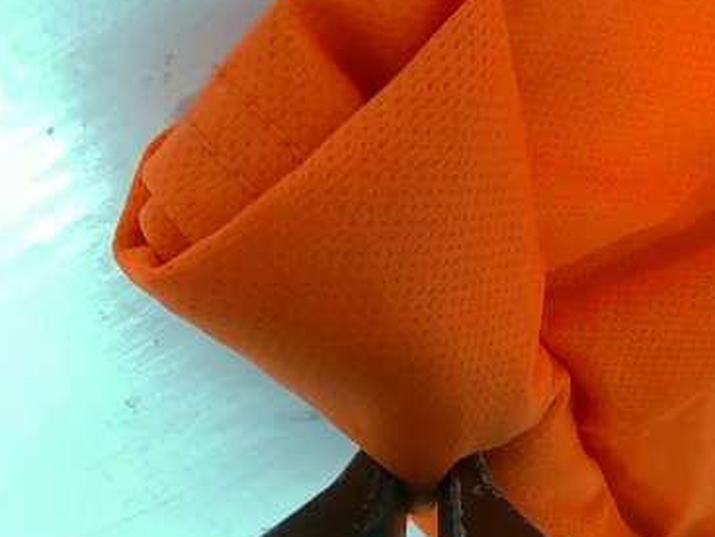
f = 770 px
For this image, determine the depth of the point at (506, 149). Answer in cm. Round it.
11
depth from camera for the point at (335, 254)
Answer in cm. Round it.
10
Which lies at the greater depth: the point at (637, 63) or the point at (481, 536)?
point at (637, 63)
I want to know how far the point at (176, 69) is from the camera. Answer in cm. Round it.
11
